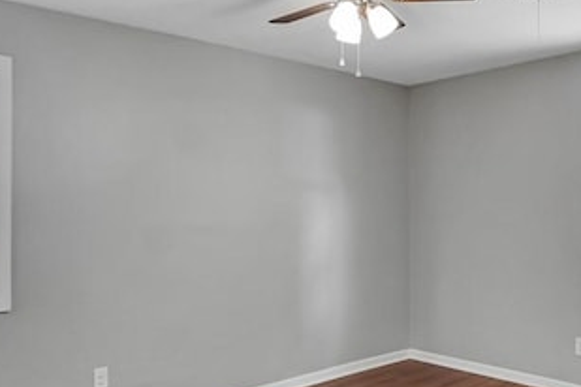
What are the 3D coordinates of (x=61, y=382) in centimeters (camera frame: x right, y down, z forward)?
(-128, 106, 344)

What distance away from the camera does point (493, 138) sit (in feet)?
15.4

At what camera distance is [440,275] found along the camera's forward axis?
5074 mm

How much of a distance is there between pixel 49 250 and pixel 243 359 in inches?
60.0

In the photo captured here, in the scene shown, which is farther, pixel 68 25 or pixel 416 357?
pixel 416 357

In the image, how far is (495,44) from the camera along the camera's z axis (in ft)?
13.1

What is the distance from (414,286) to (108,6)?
3.40 meters

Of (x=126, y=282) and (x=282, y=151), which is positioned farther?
(x=282, y=151)

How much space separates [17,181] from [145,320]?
1.11 metres

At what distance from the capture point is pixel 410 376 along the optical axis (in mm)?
4699

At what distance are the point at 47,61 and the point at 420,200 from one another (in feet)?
10.5

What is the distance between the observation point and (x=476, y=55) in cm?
427

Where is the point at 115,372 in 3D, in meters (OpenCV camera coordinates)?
(-1.03, 1.07, 3.63)

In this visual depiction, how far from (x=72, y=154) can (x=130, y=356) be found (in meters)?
1.25

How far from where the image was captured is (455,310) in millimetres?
4942

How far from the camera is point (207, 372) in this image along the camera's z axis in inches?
158

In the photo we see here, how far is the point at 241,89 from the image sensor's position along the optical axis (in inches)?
167

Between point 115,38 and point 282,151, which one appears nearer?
point 115,38

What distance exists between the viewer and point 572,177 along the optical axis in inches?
165

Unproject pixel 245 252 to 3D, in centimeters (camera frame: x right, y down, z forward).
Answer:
(-31, 42, 424)

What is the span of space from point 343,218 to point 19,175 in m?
2.43
